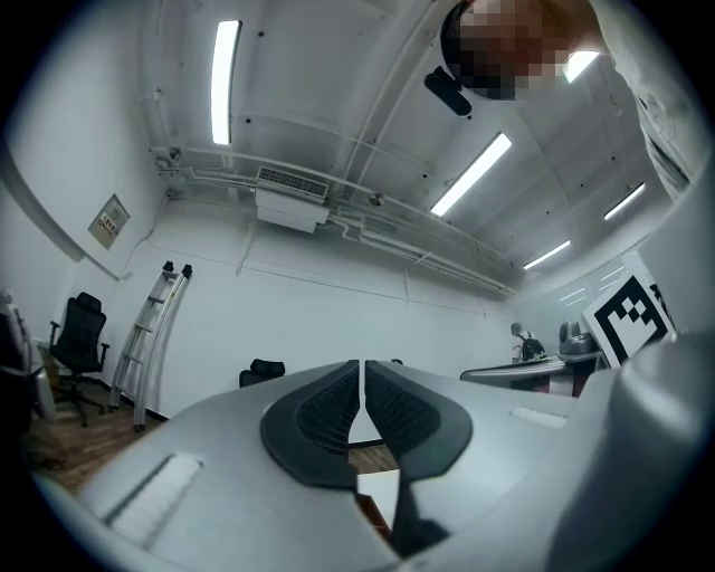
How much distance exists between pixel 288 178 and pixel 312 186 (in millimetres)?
861

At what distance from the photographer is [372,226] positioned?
8.145m

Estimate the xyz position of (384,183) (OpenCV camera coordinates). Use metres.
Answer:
(0.863, -4.690, 6.868)

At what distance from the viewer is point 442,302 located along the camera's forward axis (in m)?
9.315

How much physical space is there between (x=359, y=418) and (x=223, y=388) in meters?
4.568

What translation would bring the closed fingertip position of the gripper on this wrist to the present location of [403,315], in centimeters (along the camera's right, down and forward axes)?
(179.7, 125.7, 770.3)

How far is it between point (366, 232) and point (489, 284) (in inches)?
374.78

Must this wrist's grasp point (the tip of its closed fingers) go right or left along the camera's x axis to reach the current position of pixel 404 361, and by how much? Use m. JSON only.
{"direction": "right", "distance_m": 1.683}

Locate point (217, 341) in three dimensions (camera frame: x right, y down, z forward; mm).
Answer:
(-4938, 1782, 4433)

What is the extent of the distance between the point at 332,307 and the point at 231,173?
682.1cm

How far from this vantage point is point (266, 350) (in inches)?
197.83

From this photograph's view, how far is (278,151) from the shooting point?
5121 millimetres

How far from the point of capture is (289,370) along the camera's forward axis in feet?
16.622

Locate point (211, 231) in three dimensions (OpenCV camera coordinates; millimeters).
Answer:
(-6635, -2427, 5611)

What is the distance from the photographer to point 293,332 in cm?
562.6

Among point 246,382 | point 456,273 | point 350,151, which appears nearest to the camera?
point 246,382

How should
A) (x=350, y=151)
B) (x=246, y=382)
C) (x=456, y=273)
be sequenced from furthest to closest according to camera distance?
1. (x=456, y=273)
2. (x=350, y=151)
3. (x=246, y=382)

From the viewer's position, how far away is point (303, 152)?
17.382ft

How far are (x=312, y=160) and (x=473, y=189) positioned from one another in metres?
7.492

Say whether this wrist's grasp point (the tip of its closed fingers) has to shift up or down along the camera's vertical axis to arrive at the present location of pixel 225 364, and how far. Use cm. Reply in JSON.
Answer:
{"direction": "down", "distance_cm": 244.0}

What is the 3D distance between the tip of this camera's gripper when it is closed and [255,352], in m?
6.353

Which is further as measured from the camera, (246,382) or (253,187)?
(253,187)

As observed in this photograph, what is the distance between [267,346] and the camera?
508.0cm

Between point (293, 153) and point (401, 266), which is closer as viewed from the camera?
point (293, 153)

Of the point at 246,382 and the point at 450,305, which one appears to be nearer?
the point at 246,382

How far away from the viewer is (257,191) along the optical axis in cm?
499.3

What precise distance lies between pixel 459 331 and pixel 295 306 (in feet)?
28.761
